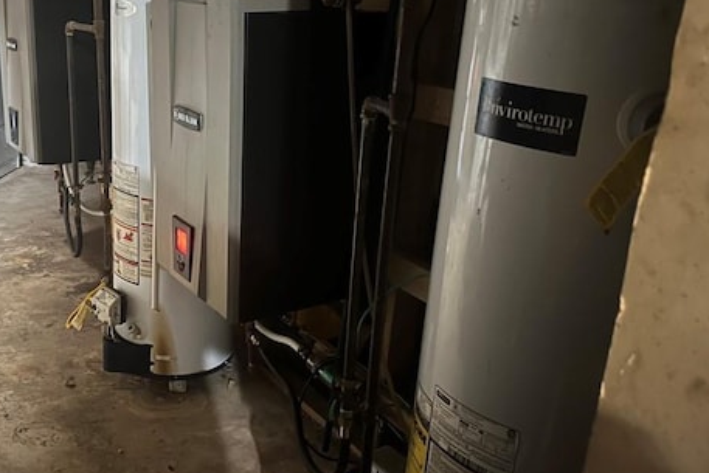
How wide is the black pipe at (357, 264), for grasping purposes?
0.03 meters.
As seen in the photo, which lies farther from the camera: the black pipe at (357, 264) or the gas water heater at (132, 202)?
The gas water heater.
